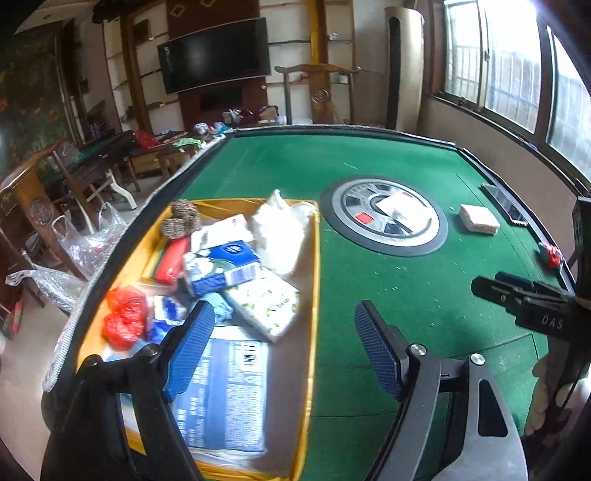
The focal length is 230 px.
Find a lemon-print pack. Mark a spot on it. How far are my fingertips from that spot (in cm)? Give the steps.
Where the fingertips would meet: at (283, 303), depth ≈ 13.1 cm
Lemon-print pack: at (264, 302), depth ≈ 20.0 cm
Forward = object depth - fingertip depth = 20.0 - 13.1 = 6.9 cm
Right of the fingertips ≈ -1.7 cm
Down from the fingertips ≈ 1.7 cm
Distance = sqrt(forward^2 + right^2 + down^2) = sqrt(6.9^2 + (-1.7)^2 + 1.7^2) = 7.3 cm
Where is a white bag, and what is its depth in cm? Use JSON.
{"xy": [280, 231], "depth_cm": 25.3}
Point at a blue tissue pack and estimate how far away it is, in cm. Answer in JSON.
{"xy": [221, 265], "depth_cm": 20.1}
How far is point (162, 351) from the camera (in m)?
0.069
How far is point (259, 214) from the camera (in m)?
0.275
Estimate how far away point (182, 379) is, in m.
0.068
